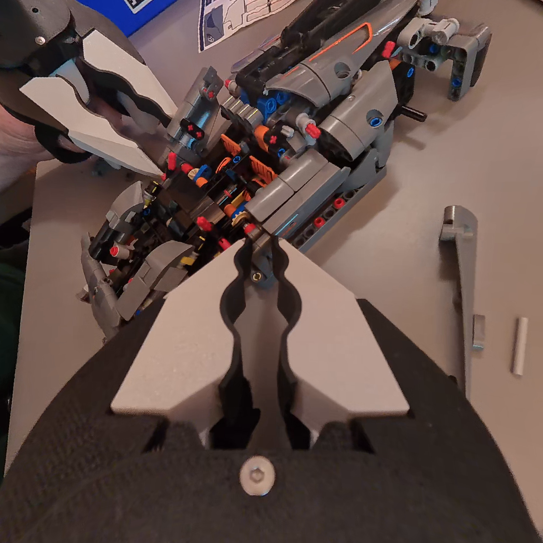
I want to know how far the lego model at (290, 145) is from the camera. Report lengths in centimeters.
15 cm

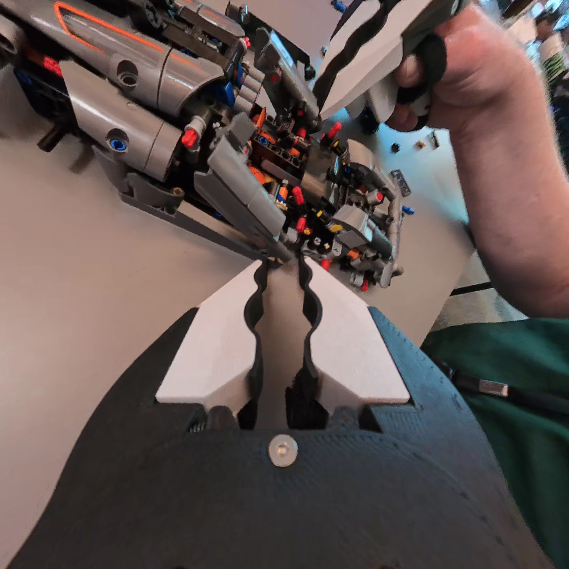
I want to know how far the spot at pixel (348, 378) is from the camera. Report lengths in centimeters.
7 cm

